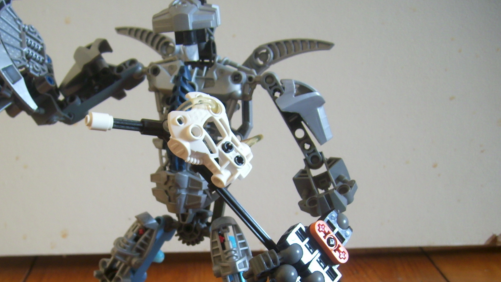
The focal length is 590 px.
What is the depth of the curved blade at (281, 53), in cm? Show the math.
Endpoints: (242, 64), (333, 44)
Real size ~ 5.1 cm
Size in the image = sqrt((333 - 242)**2 + (64 - 44)**2) = 93 px
Distance from the camera = focal length * real size / size in the image = 590 * 5.1 / 93 = 32.4 cm
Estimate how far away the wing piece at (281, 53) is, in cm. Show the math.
Endpoints: (242, 63), (333, 44)
Real size ~ 5.1 cm
Size in the image = sqrt((333 - 242)**2 + (63 - 44)**2) = 93 px
Distance from the camera = focal length * real size / size in the image = 590 * 5.1 / 93 = 32.4 cm
